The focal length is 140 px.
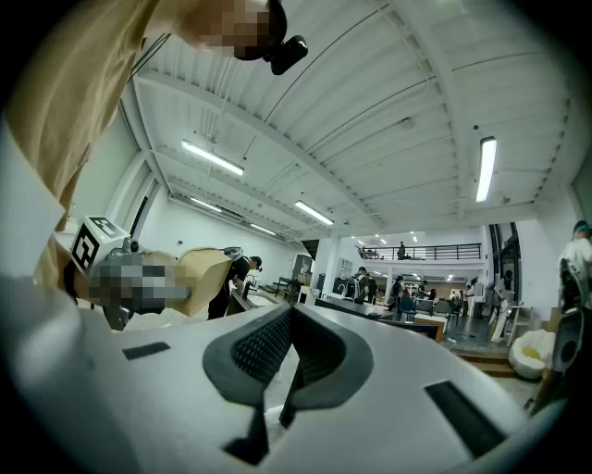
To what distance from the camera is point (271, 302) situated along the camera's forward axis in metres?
1.598

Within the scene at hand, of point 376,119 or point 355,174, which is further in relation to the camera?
point 355,174

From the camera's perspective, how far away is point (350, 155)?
5.887 ft

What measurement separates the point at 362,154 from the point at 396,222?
2.384 meters

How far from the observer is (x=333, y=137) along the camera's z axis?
159.2cm

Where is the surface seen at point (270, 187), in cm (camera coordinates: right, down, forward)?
(-59.7, -113.5, 315.5)

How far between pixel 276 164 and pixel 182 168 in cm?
272.3

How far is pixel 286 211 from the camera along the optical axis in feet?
12.890

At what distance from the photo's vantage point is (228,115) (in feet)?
4.423

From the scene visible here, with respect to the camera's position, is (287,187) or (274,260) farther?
(274,260)

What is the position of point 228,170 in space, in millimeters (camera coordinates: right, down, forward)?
(-1532, -1465, 2807)

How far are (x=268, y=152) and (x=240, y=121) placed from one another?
72.4 cm

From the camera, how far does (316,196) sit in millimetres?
3086

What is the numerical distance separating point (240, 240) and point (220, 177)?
2.732m

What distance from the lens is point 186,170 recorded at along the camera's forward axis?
117.15 inches

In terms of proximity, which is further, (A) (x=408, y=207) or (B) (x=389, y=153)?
(A) (x=408, y=207)

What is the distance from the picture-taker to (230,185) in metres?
3.028

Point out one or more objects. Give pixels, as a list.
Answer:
- balcony [435,249]
